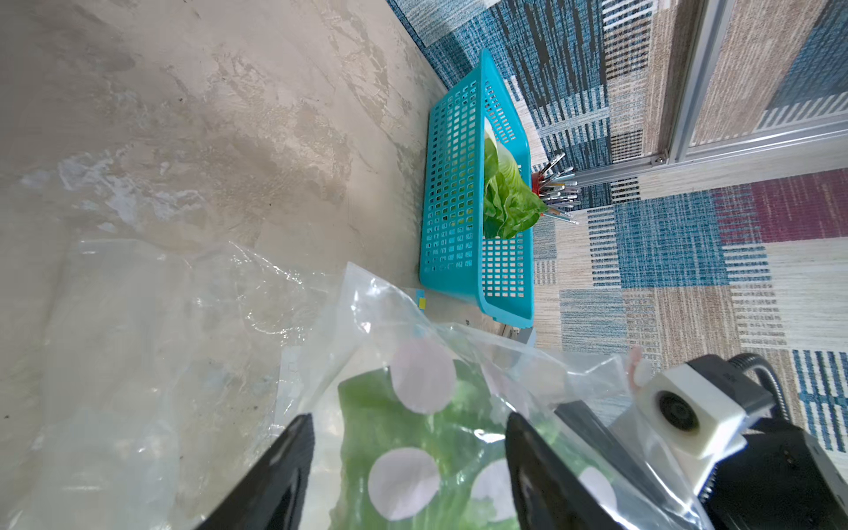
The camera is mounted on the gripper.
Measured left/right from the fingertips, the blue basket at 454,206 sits 5.8 cm right.
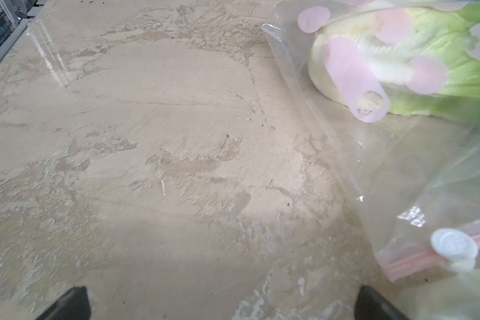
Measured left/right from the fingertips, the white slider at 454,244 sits 10.4 cm right.
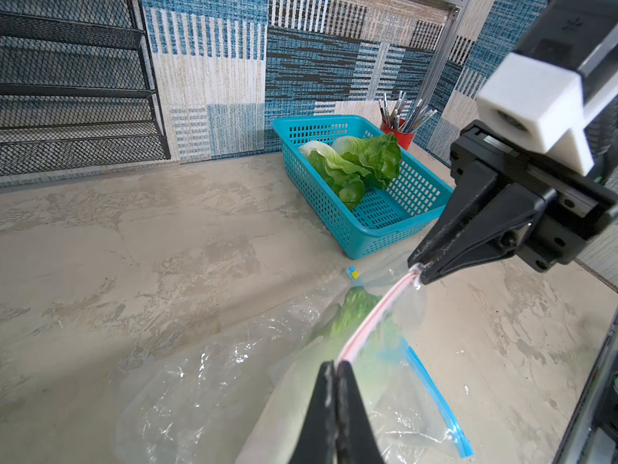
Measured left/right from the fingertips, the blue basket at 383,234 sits 6.8 cm right.
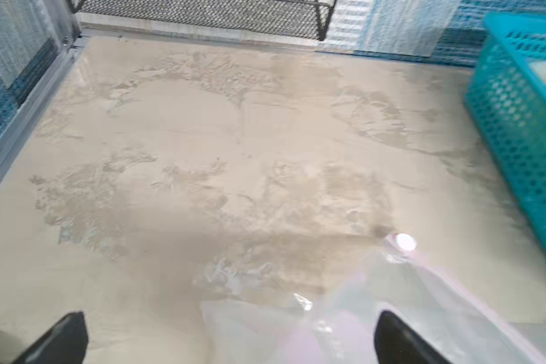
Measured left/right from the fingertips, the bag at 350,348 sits 9.7 cm right.
